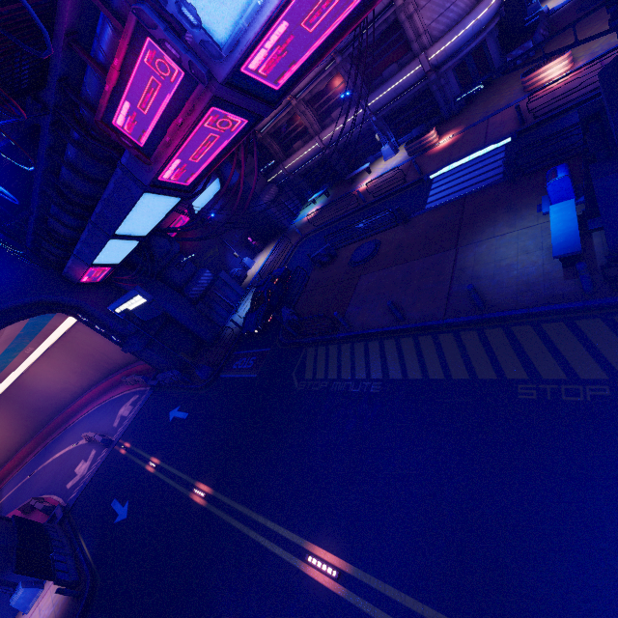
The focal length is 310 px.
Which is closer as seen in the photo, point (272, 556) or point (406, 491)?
point (406, 491)

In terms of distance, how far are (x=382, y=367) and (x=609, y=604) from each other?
24.0ft

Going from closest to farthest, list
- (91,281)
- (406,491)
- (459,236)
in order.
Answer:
(406,491), (459,236), (91,281)

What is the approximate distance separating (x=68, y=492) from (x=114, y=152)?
87.9 ft

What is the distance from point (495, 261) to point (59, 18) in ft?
44.8

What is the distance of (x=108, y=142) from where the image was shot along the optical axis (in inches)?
376

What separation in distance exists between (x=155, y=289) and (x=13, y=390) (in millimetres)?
30920

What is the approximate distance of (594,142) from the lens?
8.09 metres

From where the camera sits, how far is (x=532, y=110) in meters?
16.1

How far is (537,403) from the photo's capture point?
7.56m

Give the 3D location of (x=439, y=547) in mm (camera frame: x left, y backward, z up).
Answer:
(-2946, -6957, -5359)

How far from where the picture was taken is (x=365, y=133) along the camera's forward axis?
26.6 m

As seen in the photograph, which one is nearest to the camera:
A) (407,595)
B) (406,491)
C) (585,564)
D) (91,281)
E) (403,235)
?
(585,564)

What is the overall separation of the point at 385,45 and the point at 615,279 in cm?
2229

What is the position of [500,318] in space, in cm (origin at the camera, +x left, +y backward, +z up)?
(-596, -960, -29)

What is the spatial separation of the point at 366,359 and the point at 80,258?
1625 cm

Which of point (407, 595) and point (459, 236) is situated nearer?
point (407, 595)

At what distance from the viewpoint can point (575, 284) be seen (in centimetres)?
866

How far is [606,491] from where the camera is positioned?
231 inches

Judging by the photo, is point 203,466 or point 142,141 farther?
point 203,466

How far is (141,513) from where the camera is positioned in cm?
1551

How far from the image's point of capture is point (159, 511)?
14625mm

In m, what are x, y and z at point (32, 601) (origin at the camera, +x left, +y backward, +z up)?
(14.35, -16.03, -15.15)
